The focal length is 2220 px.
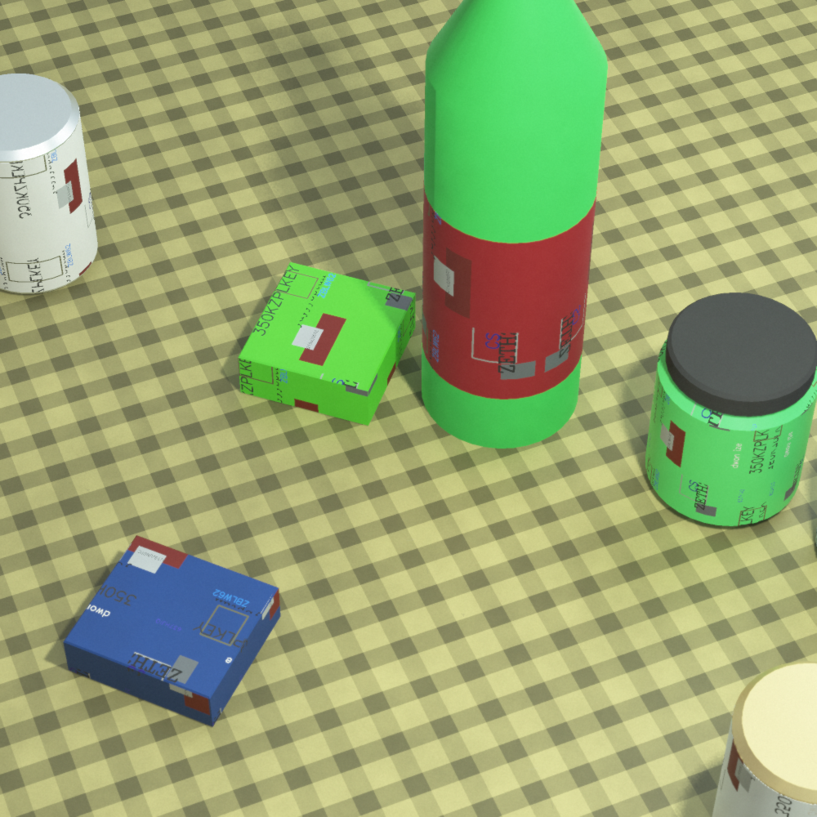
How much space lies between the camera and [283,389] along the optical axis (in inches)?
48.21

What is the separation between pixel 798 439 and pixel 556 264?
15.5 cm

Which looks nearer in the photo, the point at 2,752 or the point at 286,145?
the point at 2,752

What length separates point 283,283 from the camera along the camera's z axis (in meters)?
1.256

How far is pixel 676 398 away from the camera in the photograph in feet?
3.693

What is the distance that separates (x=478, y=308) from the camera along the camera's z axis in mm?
1136

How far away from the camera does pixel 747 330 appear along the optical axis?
3.714ft

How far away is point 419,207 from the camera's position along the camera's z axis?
4.401 ft

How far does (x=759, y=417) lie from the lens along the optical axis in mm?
1113

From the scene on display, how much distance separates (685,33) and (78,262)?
1.440 ft

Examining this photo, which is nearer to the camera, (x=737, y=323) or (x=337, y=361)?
(x=737, y=323)

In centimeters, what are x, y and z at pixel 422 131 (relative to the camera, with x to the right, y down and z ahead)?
(0.9, -17.3, 138.8)

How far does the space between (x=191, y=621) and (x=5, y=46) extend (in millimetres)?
507

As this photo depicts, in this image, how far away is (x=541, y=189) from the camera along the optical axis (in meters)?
1.074

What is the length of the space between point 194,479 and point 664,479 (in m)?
0.252

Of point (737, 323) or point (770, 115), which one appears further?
point (770, 115)

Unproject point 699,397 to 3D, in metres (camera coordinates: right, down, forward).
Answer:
(0.146, -0.006, 1.112)
